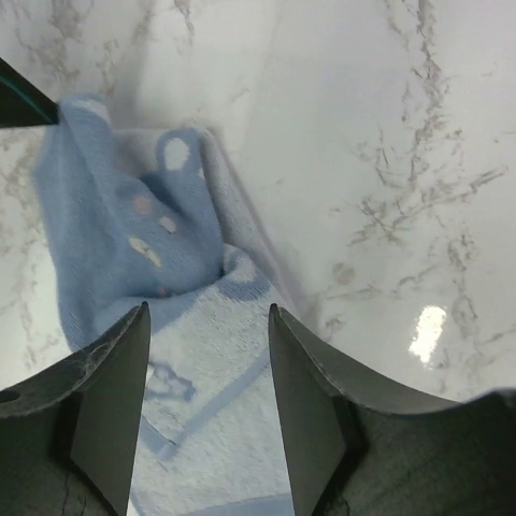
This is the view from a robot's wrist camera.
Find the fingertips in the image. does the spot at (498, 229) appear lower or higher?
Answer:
In the image, the spot at (498, 229) appears higher than the fingertips.
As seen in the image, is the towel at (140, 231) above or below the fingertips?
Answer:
In the image, the towel at (140, 231) is above the fingertips.
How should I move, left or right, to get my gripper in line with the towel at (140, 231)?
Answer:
Left, as far as I can tell.
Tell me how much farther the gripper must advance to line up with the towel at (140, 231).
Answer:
About 9.5 centimetres.
